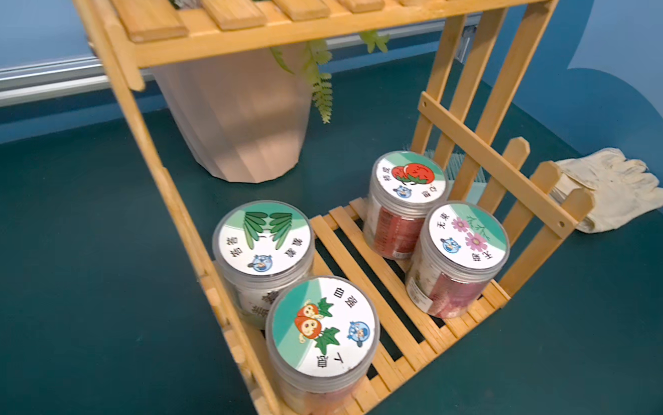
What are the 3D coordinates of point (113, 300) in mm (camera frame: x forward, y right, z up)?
(360, -216, -89)

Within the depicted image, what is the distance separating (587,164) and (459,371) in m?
0.42

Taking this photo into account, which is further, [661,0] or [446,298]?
[661,0]

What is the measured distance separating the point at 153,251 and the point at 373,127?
0.35 m

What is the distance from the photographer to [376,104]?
23.60 inches

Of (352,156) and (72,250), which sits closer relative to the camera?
(72,250)

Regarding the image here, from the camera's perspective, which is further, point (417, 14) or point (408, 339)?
point (408, 339)

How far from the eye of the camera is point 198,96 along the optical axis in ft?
1.16

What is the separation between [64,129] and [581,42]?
2.657 ft

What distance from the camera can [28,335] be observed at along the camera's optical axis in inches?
13.25

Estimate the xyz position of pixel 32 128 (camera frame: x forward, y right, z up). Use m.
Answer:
(0.499, -0.382, 0.093)

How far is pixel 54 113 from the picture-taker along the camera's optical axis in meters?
0.50

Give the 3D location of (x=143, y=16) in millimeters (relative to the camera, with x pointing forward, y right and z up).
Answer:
(137, -66, 63)

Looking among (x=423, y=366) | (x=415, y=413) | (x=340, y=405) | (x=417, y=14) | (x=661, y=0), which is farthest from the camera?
(x=661, y=0)

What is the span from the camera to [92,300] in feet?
1.18

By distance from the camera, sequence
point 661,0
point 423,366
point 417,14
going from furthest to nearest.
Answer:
1. point 661,0
2. point 423,366
3. point 417,14

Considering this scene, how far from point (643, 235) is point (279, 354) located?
1.796ft

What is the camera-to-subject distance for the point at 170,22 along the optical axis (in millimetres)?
137

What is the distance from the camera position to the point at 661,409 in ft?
0.98

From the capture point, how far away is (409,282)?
1.144 ft

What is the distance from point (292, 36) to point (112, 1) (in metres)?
0.07

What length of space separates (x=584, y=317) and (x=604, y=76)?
414 mm

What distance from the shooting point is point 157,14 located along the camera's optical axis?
13.9 centimetres
